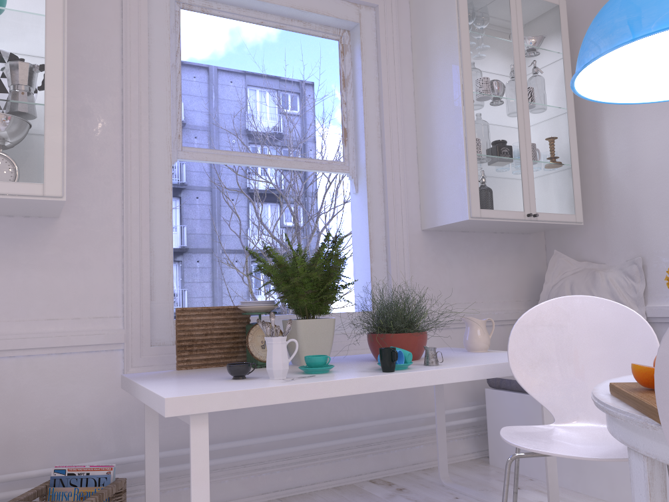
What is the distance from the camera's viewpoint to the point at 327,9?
3126 mm

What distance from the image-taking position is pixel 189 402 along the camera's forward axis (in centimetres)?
155

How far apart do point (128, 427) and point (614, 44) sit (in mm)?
2186

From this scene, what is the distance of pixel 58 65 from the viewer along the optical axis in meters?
2.06

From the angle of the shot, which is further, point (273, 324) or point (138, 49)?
point (138, 49)

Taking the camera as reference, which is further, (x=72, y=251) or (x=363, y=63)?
(x=363, y=63)

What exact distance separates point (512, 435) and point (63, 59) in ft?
6.36

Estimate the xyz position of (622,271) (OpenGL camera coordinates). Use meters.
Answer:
(1.55, -0.11, -3.18)

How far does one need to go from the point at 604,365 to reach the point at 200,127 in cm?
203

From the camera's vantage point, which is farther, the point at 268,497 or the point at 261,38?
the point at 261,38

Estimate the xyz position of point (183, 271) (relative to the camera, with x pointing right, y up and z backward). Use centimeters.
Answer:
(-152, -21, -593)

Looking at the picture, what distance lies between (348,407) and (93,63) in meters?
1.95

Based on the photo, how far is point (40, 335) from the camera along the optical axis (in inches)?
90.0

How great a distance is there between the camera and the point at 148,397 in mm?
1705

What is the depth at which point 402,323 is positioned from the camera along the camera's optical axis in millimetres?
2334

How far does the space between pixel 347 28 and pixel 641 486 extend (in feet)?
9.17

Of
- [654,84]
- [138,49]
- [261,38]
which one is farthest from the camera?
[261,38]

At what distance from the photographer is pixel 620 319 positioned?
1837 mm

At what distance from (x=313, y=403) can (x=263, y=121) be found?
56.0 inches

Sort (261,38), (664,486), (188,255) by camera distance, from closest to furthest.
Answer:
(664,486) < (261,38) < (188,255)

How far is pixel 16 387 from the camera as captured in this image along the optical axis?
2.25 m

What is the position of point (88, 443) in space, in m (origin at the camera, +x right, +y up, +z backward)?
(-0.98, -0.77, -2.34)

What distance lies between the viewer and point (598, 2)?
335 cm
